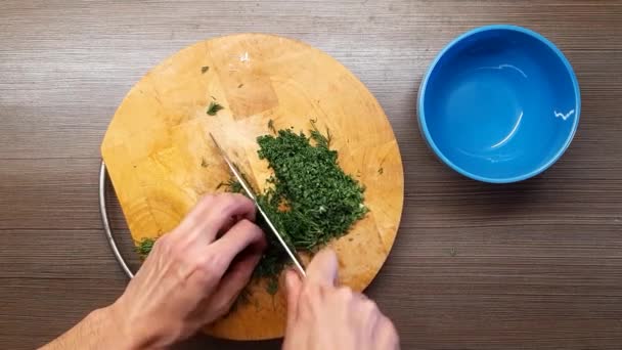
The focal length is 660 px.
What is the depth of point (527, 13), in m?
0.68
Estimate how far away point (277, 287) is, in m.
0.61
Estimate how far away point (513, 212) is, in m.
0.68
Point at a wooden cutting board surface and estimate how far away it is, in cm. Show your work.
Pixel: (251, 99)
Edge pixels: (120, 107), (402, 193)
Size in pixels = √((402 - 120)² + (193 - 107)²) = 295 px
Actual size ≈ 27.6 cm
Distance = focal length · actual size / size in pixels = 660 · 27.6 / 295 = 61.7 cm
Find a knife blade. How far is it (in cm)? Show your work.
Pixel: (261, 210)
Edge pixels: (210, 133), (305, 275)
Size in pixels = √((305 - 210)² + (275 - 133)²) = 171 px
Actual size ≈ 15.0 cm
Distance = focal length · actual size / size in pixels = 660 · 15.0 / 171 = 57.9 cm
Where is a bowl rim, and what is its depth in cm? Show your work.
Pixel: (433, 68)
Edge pixels: (418, 121), (578, 86)
Size in pixels = √((578 - 418)² + (121 - 86)²) = 164 px
Actual size ≈ 15.3 cm
Distance = focal length · actual size / size in pixels = 660 · 15.3 / 164 = 61.6 cm
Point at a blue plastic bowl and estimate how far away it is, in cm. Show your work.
Pixel: (499, 104)
Edge pixels: (419, 127), (577, 84)
Size in pixels = √((577 - 419)² + (127 - 84)²) = 164 px
Actual size ≈ 16.2 cm
Distance = focal length · actual size / size in pixels = 660 · 16.2 / 164 = 65.2 cm
